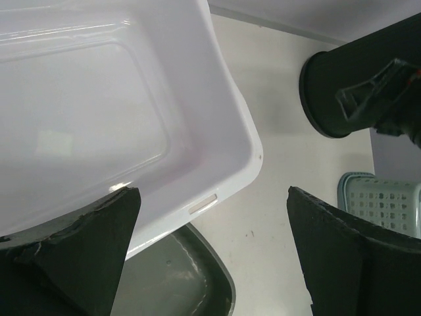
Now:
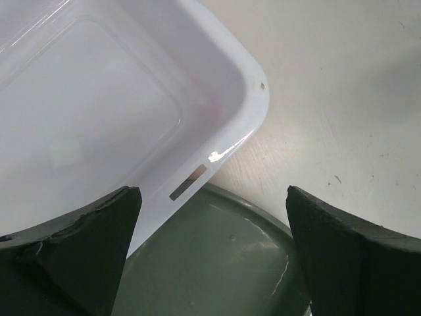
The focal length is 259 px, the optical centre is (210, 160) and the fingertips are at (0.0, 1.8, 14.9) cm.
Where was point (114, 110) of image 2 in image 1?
[114, 123]
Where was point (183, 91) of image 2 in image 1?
[177, 132]
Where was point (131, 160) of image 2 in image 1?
[114, 171]
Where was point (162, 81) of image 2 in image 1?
[163, 117]
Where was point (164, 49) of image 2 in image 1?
[175, 95]
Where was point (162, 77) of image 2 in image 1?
[164, 114]
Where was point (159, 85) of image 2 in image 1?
[159, 119]
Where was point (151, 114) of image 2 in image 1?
[145, 139]
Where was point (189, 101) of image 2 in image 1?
[178, 141]
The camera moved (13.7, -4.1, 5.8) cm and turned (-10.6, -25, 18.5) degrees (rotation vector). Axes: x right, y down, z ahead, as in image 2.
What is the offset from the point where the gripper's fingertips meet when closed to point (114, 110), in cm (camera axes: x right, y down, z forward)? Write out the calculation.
In image 1: (114, 123)
Lens distortion: small
Without the rotation = (114, 123) rotated by (10.6, 25, -18.5) degrees = (214, 91)
Disparity in x = 214 - 114 = 100 px
Pixels from centre = 214 - 210 = 4 px
Depth = (focal length · move right - pixels from centre · move ahead) / disparity = (259 · 13.7 - 4 · 5.8) / 100 = (3548.3 - 23.2) / 100 = 3525.1 / 100 = 35.3 cm
Right of the camera ≈ -13.3 cm
Down from the camera ≈ -6.8 cm
From the fingertips = (right, down, depth) - fingertips = (-13.3, -6.8, 35.3) - (0.0, 1.8, 14.9) = (-13.3, -8.6, 20.4) cm
Between the fingers? no
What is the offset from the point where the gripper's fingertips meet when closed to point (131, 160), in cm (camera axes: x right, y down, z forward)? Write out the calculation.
In image 1: (114, 171)
Lens distortion: small
Without the rotation = (114, 171) rotated by (10.6, 25, -18.5) degrees = (230, 134)
Disparity in x = 230 - 131 = 99 px
Pixels from centre = 230 - 210 = 20 px
Depth = (focal length · move right - pixels from centre · move ahead) / disparity = (259 · 13.7 - 20 · 5.8) / 99 = (3548.3 - 116) / 99 = 3432.3 / 99 = 34.7 cm
Right of the camera = (x - centre x) · depth / focal length = (131 - 210) · 34.7 / 259 = -10.6 cm
Down from the camera = (y - centre y) · depth / focal length = (160 - 160) · 34.7 / 259 = 0.0 cm
From the fingertips = (right, down, depth) - fingertips = (-10.6, 0.0, 34.7) - (0.0, 1.8, 14.9) = (-10.6, -1.8, 19.8) cm
Between the fingers? no
